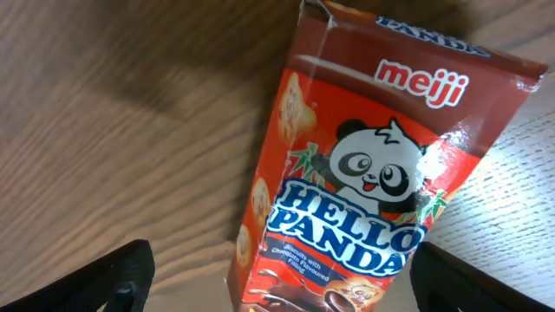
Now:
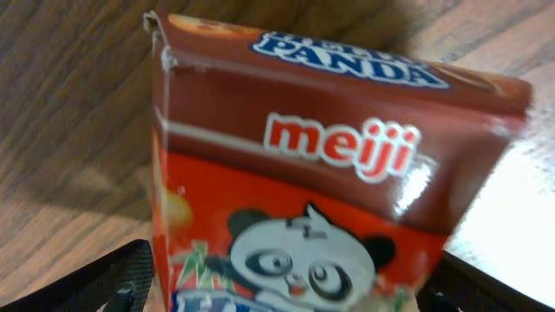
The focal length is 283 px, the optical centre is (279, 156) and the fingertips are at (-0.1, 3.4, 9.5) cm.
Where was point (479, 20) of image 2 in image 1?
[524, 26]
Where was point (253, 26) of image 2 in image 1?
[368, 11]
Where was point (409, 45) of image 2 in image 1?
[467, 38]
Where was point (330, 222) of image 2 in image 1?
[404, 134]
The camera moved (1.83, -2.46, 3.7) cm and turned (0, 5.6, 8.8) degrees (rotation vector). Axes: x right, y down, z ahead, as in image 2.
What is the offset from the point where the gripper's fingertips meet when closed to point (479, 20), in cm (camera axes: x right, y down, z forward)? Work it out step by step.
Same point in image 1: (524, 26)
Lens distortion: small
Corrected for the turn = (524, 26) rotated by (0, -5.6, -8.8) degrees = (459, 4)
Parallax in x = 459 - 479 = -20 px
Pixels from centre = 459 - 279 = 180 px
Depth = (focal length * move right - pixels from centre * move ahead) / parallax = (283 * 1.83 - 180 * 3.7) / (-20) = (517.89 - 666) / (-20) = -148.11 / (-20) = 7.4 cm
Right of the camera = (x - centre x) * depth / focal length = (479 - 279) * 7.4 / 283 = 5.2 cm
Down from the camera = (y - centre y) * depth / focal length = (20 - 156) * 7.4 / 283 = -3.6 cm
Offset = (right, down, depth) - fingertips = (5.2, -3.6, 7.4) - (-0.1, 3.4, 9.5) = (5.3, -7.0, -2.1) cm
Between the fingers? no
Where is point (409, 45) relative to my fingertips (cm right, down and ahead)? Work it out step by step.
Same point in image 1: (467, 38)
Lens distortion: small
Corrected for the turn = (467, 38) rotated by (0, -5.6, -8.8) degrees = (411, 20)
Parallax in y = 20 - 45 = -25 px
Pixels from centre = 20 - 156 = -136 px
Depth = (focal length * move down - pixels from centre * move ahead) / parallax = (283 * (-2.46) - (-136) * 3.7) / (-25) = (-696.18 - (-503.2)) / (-25) = -192.98 / (-25) = 7.7 cm
Right of the camera = (x - centre x) * depth / focal length = (409 - 279) * 7.7 / 283 = 3.5 cm
Down from the camera = (y - centre y) * depth / focal length = (45 - 156) * 7.7 / 283 = -3.0 cm
Offset = (right, down, depth) - fingertips = (3.5, -3.0, 7.7) - (-0.1, 3.4, 9.5) = (3.6, -6.4, -1.8) cm
Between the fingers? no
